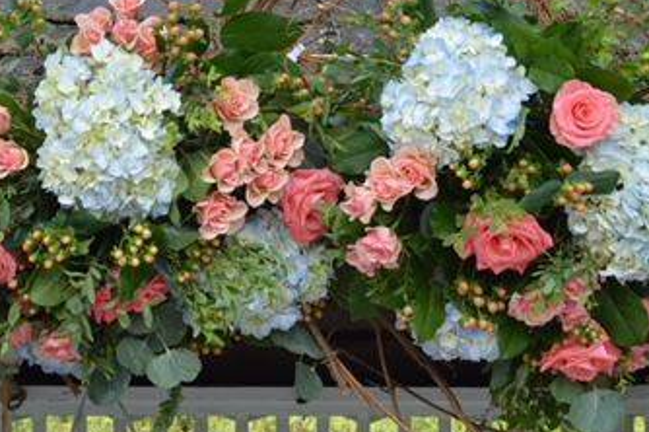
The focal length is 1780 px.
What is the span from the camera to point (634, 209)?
8.65ft

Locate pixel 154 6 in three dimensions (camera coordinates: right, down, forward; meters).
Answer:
(-0.50, -0.61, 5.26)

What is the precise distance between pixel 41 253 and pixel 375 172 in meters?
0.53

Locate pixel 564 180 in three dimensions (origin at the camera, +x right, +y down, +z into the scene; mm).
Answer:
(359, -54, 2658)

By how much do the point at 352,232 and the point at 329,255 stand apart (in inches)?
2.5

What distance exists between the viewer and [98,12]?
2.81 metres

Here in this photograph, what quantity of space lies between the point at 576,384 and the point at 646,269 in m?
0.22

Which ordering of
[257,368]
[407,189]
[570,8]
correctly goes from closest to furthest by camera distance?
[407,189] < [570,8] < [257,368]

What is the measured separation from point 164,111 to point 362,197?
34 centimetres

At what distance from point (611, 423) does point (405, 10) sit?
2.40ft

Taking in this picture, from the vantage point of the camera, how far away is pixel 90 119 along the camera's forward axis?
8.79ft

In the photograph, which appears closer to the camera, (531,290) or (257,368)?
(531,290)

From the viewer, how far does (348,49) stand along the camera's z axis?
290cm

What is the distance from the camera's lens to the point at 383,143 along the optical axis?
2.79m

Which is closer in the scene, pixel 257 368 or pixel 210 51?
pixel 210 51

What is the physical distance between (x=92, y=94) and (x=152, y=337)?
0.41 meters

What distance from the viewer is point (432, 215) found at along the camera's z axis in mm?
2719

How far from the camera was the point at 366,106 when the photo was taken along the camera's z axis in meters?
2.87

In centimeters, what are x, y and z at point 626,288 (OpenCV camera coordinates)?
(47, 11, 277)

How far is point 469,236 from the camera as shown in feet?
8.74

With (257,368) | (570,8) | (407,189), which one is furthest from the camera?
(257,368)

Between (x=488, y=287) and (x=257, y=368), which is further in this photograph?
(x=257, y=368)

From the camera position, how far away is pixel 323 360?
9.72 feet
